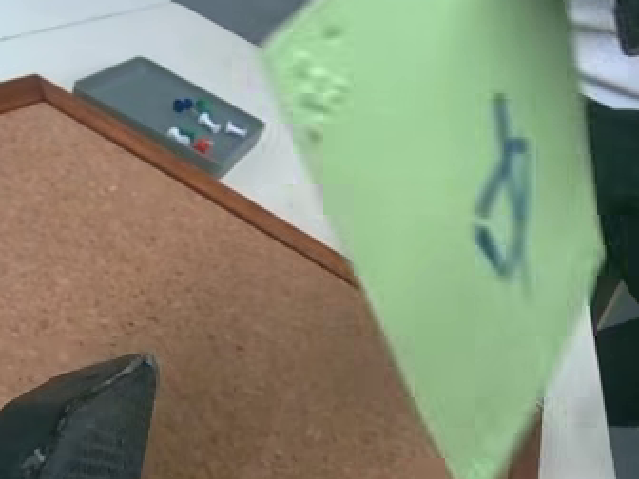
less depth (the surface at (23,240) vs the surface at (73,114)) = the surface at (23,240)
less depth (the surface at (225,278) vs the surface at (337,459)) = the surface at (337,459)
less depth (the surface at (594,375) vs the surface at (2,478)) = the surface at (2,478)
distance between the surface at (225,278) and the surface at (23,240) = 79 millimeters
the surface at (160,134) distance from lens = 399 millimeters
